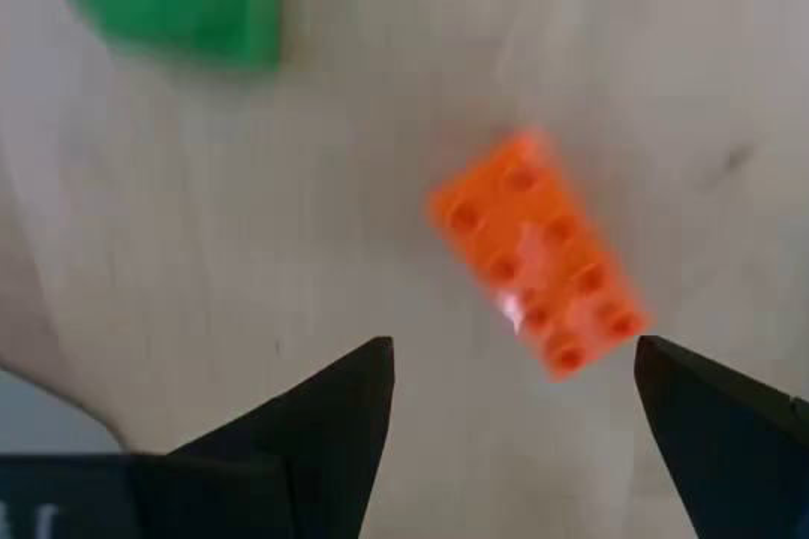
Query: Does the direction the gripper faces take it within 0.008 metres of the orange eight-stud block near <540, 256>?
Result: no
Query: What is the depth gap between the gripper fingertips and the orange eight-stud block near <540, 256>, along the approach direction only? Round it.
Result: The orange eight-stud block near <540, 256>: 2 centimetres.
